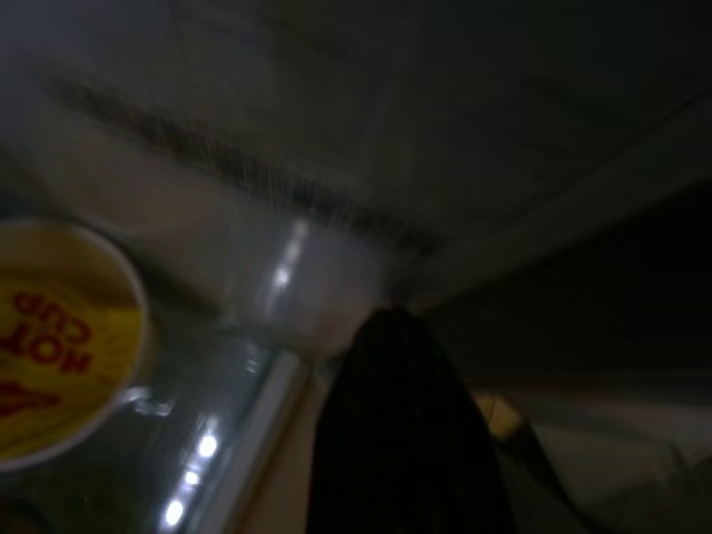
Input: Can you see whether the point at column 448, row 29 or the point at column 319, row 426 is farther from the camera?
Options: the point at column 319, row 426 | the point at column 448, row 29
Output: the point at column 319, row 426
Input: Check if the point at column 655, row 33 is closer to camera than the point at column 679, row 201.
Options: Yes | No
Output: Yes
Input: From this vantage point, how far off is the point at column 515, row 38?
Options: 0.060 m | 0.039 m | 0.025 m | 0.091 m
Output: 0.060 m
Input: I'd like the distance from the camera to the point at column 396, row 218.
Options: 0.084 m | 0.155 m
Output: 0.084 m
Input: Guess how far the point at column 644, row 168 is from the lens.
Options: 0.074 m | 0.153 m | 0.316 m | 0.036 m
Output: 0.074 m
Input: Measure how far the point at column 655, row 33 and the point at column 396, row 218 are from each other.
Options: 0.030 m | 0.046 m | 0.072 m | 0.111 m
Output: 0.046 m
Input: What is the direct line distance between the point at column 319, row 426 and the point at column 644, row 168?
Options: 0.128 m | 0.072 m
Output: 0.072 m
